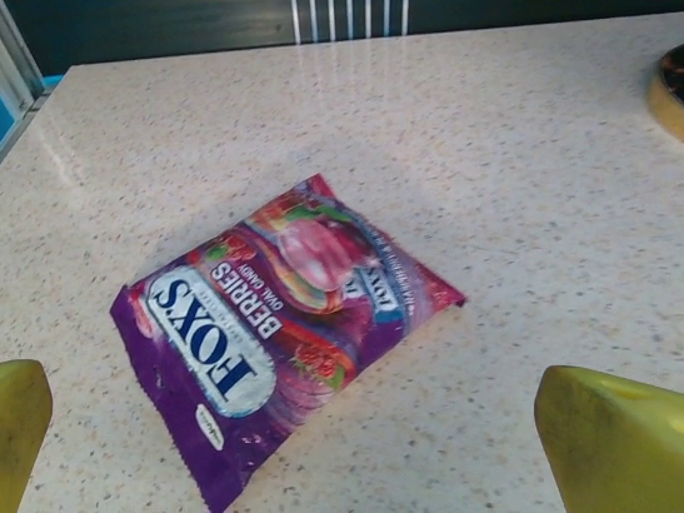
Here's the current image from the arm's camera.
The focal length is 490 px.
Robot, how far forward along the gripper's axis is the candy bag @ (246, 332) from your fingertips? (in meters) 0.123 m forward.
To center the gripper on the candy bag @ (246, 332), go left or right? Left, I think.
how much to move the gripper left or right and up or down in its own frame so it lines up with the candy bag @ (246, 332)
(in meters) Move 0.022 m left and 0.092 m down.
